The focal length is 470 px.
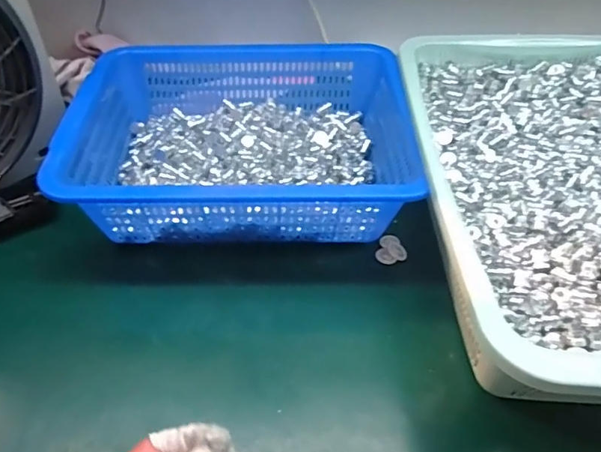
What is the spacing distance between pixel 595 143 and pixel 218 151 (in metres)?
0.402

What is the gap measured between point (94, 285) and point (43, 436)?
5.42 inches

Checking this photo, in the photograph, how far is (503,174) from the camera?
45.2 cm

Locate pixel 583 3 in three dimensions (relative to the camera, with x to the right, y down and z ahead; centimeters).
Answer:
(45.0, -35.5, 76.8)

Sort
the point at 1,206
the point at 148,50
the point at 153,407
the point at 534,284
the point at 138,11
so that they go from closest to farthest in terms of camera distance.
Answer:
the point at 534,284
the point at 153,407
the point at 1,206
the point at 148,50
the point at 138,11

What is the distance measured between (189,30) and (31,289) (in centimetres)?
47.3

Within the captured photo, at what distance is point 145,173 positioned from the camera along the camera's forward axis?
1.674ft

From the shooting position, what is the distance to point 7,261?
463 mm

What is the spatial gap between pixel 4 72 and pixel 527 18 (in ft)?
2.578

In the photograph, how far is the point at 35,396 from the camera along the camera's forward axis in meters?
0.377

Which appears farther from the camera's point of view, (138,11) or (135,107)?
(138,11)

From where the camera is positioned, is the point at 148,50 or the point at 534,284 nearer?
the point at 534,284

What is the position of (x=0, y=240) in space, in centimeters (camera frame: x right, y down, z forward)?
(-31.6, 1.5, 47.8)

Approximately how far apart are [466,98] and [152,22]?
46.2 cm

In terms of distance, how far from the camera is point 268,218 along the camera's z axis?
437mm

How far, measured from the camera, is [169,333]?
1.377 feet

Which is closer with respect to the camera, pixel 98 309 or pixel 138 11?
pixel 98 309

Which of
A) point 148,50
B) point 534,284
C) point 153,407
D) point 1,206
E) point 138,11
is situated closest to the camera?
point 534,284

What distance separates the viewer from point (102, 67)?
51.5 cm

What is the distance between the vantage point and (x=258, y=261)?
0.509 meters

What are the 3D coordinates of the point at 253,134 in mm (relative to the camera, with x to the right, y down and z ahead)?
(-58, -111, 564)

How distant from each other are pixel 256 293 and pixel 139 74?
31.7 cm

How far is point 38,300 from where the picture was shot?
1.424ft
